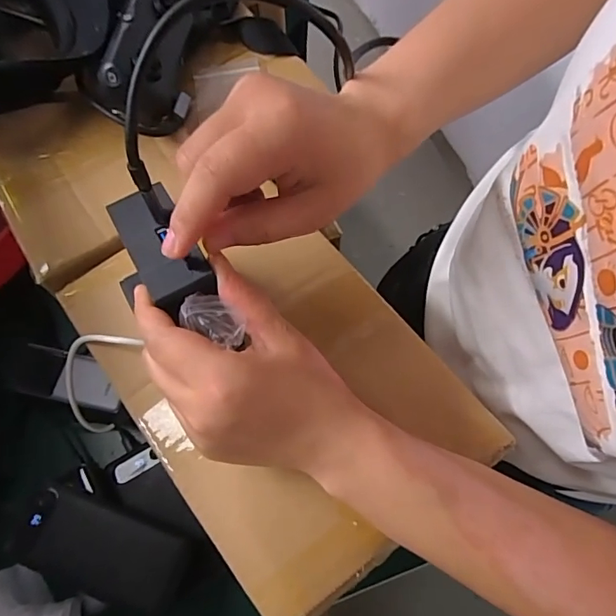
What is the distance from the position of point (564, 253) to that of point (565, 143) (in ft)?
0.155

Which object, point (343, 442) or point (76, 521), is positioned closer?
point (343, 442)

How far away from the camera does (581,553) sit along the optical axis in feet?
0.692

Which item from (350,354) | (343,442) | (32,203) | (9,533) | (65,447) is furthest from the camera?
(65,447)

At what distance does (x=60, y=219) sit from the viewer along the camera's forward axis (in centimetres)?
34.2

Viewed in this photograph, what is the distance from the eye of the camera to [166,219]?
24.6 centimetres

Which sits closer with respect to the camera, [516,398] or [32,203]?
[516,398]

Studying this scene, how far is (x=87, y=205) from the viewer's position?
1.135 feet

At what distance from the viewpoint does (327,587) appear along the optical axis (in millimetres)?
232

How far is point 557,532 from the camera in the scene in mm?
216

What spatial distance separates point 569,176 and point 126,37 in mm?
293

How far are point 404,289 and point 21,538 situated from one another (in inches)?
16.20

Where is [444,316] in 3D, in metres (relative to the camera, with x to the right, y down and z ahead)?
(0.107, 0.010, 0.377)

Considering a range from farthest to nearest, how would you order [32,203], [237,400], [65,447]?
[65,447], [32,203], [237,400]

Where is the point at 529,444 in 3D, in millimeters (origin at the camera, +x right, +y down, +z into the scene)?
(151, 95, 315)

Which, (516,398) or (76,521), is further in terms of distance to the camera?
(76,521)

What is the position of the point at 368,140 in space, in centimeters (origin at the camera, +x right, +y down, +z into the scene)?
(2.8, -7.6, 23.5)

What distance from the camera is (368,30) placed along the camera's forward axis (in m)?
1.752

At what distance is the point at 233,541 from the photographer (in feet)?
0.818

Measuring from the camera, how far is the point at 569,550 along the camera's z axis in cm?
21.1

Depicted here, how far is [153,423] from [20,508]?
0.716 feet

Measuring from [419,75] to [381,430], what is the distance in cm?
18.2

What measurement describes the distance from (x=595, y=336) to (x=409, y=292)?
255mm
